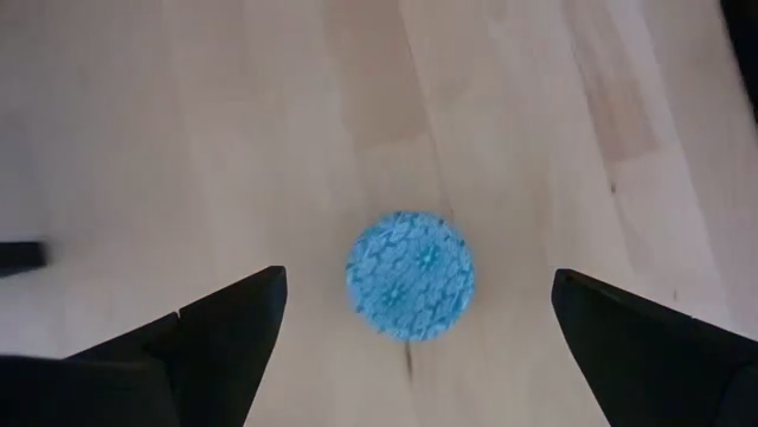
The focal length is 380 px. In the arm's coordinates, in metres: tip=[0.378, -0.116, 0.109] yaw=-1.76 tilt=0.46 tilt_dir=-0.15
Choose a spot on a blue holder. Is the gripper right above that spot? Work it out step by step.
Blue holder: at (410, 275)
Going straight down, the gripper lands at: (407, 274)
Offset right in the image: about 0.001 m
Offset up in the image: about 0.000 m
Image right, in the arm's axes = (cos(yaw), sin(yaw)) = (cos(-1.76), sin(-1.76)) = (-0.188, -0.982)
Image up, in the arm's axes = (-sin(yaw), cos(yaw)) = (0.982, -0.188)
Move = offset right * image right + offset up * image up = 0.001 * (-0.188, -0.982) + 0.000 * (0.982, -0.188) = (0.000, -0.001) m
New position = tip + move = (0.378, -0.116) + (0.000, -0.001) = (0.378, -0.117) m
Length of the move = sqrt(0.000^2 + (-0.001)^2) = 0.001 m
Lined up (within 0.02 m)? 0.001 < 0.02, so yes
